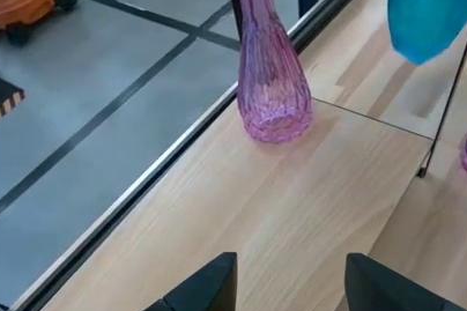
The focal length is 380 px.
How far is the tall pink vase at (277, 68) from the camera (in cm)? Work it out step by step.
Physical size ~ 5.2 cm
Edge pixels: (239, 68), (301, 68)
Size in the image = 301 - 239 = 62 px
Distance from the camera = focal length * physical size / size in the image = 380 * 5.2 / 62 = 31.9 cm
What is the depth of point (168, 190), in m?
0.345
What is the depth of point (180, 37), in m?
2.069
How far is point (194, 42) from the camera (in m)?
2.022
